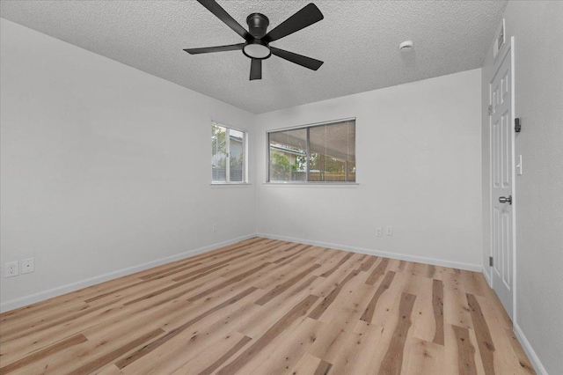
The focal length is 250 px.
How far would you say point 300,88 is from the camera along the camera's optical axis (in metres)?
3.70

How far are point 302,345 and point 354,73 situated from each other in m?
3.09

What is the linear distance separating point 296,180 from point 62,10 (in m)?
3.61

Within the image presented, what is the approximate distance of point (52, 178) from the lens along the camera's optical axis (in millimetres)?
2412

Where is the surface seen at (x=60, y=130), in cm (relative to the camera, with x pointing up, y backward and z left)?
(57, -246, 221)

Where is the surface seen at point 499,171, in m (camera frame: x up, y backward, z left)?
(0.15, -2.29, -2.03)

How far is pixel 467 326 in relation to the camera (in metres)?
1.86

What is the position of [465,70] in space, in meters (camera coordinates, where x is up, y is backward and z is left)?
(1.47, -3.09, -2.32)

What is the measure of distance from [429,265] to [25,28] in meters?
5.11

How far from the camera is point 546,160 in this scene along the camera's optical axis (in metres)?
1.30

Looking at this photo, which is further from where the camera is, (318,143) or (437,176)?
(318,143)

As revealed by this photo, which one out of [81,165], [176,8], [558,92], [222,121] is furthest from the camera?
[222,121]

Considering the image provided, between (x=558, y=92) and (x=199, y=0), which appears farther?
(x=199, y=0)

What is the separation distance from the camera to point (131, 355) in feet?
5.15

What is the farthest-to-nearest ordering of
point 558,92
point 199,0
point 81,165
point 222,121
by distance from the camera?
point 222,121, point 81,165, point 199,0, point 558,92

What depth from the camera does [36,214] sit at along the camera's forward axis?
91.3 inches

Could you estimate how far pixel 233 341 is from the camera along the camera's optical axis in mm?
1691

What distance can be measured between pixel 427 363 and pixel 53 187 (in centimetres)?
343

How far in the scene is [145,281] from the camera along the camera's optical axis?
2.78 metres

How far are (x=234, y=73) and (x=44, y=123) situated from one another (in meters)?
2.06

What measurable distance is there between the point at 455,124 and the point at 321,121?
6.31 ft

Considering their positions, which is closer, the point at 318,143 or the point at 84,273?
the point at 84,273

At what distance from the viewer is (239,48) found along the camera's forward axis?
6.79 feet
